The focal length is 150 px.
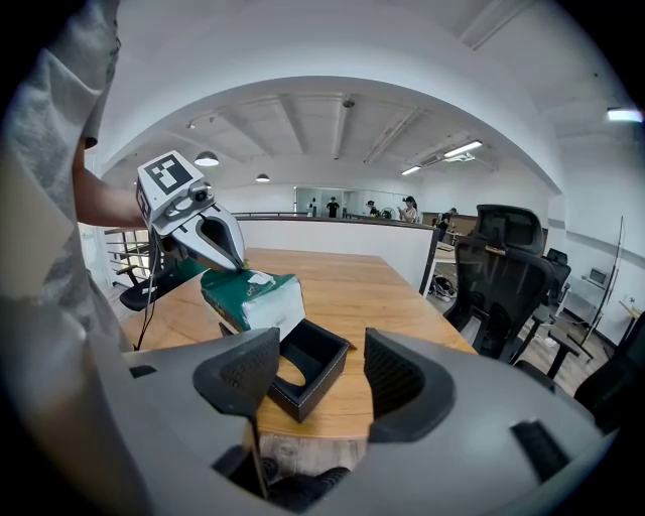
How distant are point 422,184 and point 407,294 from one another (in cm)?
734.7

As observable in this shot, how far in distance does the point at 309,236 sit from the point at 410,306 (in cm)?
81.6

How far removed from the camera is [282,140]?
432.7cm

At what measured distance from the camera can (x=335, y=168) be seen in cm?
533.4

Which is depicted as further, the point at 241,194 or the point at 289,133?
the point at 241,194

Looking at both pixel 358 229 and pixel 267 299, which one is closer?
pixel 267 299

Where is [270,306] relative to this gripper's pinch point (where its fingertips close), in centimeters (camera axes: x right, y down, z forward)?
(-5.3, 0.5, 5.3)

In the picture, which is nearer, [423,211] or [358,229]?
[358,229]

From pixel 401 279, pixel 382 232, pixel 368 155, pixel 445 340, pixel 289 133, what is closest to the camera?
pixel 445 340

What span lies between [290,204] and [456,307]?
5844 millimetres

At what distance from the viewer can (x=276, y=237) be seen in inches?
44.18

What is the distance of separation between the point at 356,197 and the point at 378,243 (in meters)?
5.011

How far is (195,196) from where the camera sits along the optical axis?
0.538 feet

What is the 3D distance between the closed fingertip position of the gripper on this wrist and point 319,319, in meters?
0.339

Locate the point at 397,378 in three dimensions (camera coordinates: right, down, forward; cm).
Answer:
(4.0, 6.8, 6.5)

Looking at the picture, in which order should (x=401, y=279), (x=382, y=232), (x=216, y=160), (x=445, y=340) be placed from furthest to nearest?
(x=216, y=160), (x=382, y=232), (x=401, y=279), (x=445, y=340)

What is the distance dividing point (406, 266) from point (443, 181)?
5919 millimetres

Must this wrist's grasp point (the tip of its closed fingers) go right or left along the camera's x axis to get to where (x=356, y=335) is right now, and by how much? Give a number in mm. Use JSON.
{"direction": "right", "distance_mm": 90}

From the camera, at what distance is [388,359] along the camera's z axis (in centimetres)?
7.5

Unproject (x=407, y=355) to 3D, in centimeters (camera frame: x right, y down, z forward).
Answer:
(4.3, 5.2, 6.5)

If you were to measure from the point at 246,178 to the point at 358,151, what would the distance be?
447.4 centimetres

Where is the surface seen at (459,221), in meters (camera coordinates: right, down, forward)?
(4.578, -1.134, 4.127)

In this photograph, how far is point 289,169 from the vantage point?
534.0 cm

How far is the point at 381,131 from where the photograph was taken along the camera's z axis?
350.8 cm

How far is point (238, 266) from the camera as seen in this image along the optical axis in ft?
0.621

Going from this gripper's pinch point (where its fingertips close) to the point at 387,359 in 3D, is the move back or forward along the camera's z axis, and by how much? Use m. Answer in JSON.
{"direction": "back", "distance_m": 0.031}

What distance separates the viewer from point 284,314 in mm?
175
